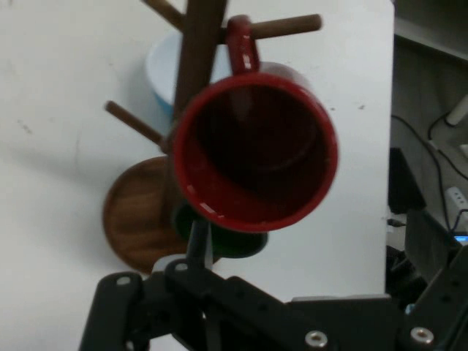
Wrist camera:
the red mug real width = 3.8 inches
range to the red mug = 13.9 inches
